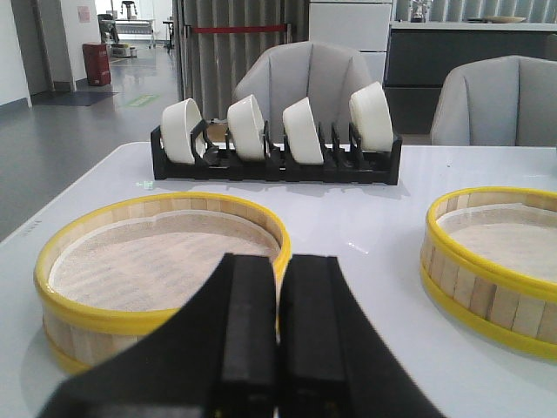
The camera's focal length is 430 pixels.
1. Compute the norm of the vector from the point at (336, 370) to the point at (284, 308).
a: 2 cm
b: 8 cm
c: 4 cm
a
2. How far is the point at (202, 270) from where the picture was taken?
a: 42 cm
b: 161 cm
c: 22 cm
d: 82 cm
a
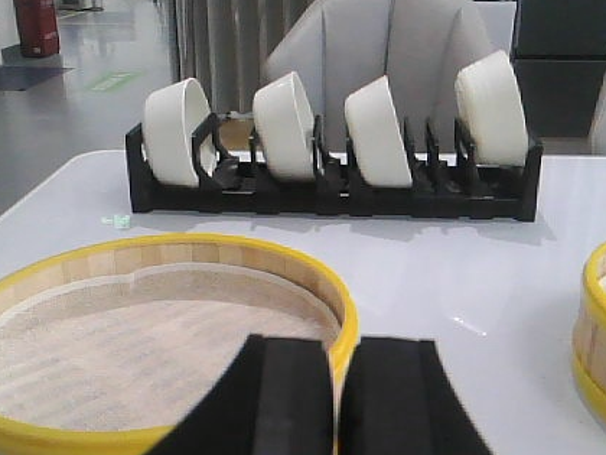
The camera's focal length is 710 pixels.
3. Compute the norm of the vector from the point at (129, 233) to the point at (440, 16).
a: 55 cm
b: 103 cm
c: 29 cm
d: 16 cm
b
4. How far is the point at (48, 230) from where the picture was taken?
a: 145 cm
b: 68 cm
b
